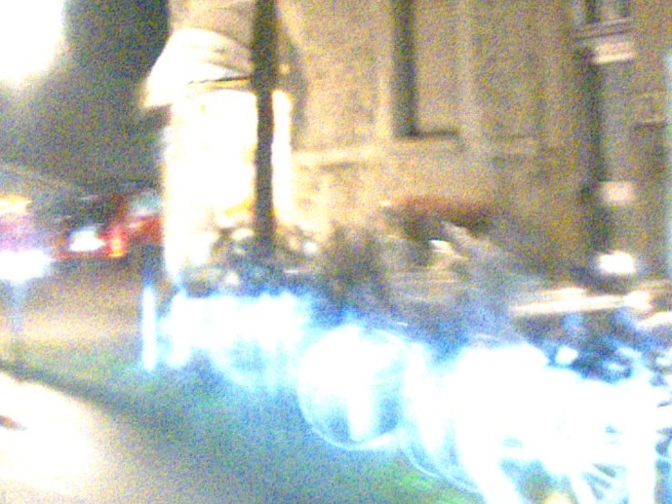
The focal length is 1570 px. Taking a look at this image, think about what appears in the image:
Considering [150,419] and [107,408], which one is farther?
[107,408]

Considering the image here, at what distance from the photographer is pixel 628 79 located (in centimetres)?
1543

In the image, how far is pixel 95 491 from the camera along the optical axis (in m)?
8.14

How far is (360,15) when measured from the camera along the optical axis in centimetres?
1838

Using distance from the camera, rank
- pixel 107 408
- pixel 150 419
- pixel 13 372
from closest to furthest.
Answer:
pixel 150 419 < pixel 107 408 < pixel 13 372

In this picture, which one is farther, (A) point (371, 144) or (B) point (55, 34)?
(B) point (55, 34)

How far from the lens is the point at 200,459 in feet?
30.6

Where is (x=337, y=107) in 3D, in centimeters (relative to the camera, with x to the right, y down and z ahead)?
(3, -165, 1880)

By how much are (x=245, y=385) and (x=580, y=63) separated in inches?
265

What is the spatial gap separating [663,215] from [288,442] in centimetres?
624

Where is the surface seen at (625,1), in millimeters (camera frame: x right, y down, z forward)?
(2756, -2272, 14941)

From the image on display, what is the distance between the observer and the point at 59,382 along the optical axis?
1244cm

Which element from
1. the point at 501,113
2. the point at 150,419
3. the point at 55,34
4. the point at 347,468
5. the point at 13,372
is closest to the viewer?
the point at 347,468

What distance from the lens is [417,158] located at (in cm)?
1740

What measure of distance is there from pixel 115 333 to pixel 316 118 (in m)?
4.71

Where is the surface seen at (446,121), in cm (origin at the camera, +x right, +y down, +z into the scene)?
(122, -138, 1741)

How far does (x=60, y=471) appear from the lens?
9.09m

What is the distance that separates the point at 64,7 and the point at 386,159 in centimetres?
4198

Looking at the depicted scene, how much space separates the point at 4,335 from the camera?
1652cm

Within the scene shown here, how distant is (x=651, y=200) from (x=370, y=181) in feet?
15.0

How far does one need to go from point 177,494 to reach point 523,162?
8575mm

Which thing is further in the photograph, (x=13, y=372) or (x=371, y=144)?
(x=371, y=144)

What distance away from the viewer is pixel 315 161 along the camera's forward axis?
19.1m
